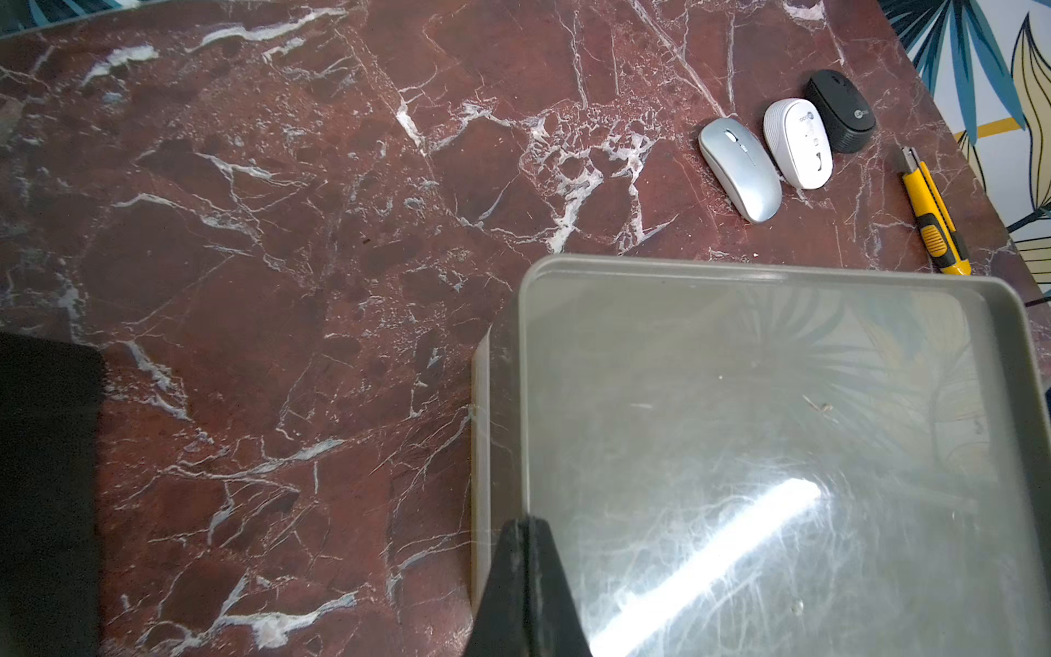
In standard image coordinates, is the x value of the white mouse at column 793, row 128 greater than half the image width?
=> Yes
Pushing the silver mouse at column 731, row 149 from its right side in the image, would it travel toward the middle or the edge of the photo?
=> The middle
